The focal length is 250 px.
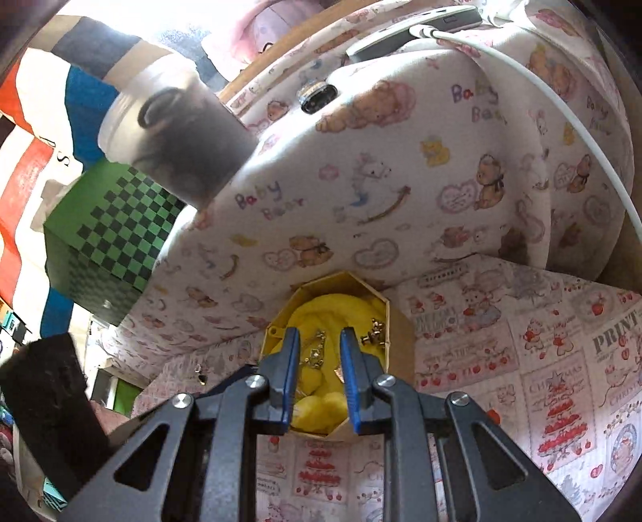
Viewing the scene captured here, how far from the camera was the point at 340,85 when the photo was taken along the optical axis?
103mm

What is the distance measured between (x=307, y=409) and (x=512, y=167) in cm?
18.6

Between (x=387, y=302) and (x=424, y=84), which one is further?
(x=387, y=302)

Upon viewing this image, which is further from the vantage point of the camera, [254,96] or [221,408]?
[254,96]

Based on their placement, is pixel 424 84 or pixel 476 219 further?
pixel 476 219

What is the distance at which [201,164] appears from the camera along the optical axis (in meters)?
0.139

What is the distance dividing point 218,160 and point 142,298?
0.659ft

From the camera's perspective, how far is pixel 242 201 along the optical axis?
13.4cm

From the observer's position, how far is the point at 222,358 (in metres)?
0.298

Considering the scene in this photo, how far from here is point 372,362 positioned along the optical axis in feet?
0.301

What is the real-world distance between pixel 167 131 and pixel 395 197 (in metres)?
0.148

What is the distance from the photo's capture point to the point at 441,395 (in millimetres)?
124

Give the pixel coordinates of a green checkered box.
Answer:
(108, 241)

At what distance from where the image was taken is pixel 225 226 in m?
0.151

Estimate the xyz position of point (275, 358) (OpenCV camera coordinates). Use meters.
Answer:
(-0.018, 0.036, 0.096)

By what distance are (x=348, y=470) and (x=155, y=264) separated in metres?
0.241

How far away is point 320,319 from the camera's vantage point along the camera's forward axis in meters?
0.198

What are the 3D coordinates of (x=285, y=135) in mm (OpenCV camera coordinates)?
(-18, -72, 116)
